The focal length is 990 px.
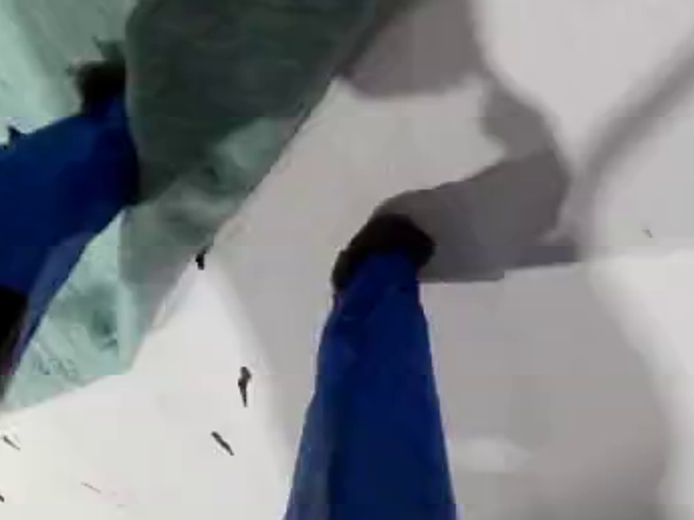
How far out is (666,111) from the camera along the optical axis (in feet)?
0.444

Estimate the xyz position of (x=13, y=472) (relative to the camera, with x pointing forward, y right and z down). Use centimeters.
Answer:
(23.5, -8.0, 5.1)

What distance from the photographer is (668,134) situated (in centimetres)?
13.7

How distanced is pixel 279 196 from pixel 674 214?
6.1cm

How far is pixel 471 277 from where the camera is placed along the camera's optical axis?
0.161 m

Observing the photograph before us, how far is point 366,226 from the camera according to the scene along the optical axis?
16.0cm

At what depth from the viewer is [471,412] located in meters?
0.179

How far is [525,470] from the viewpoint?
0.601ft

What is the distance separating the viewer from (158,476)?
0.719 feet

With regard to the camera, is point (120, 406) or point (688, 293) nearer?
point (688, 293)

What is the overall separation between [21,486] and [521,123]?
0.525 ft

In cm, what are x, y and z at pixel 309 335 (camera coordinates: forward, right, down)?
(17.8, -0.7, 1.4)

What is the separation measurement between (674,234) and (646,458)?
4.7 cm

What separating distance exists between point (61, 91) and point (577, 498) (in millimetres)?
117

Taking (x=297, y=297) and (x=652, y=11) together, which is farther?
(x=297, y=297)

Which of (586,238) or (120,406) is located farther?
(120,406)

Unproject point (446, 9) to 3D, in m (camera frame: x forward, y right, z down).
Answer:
(0.135, 0.013, -0.034)

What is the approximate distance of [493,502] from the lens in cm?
19.1

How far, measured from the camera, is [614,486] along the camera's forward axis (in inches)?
7.05

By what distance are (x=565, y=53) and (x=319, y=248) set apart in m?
0.053
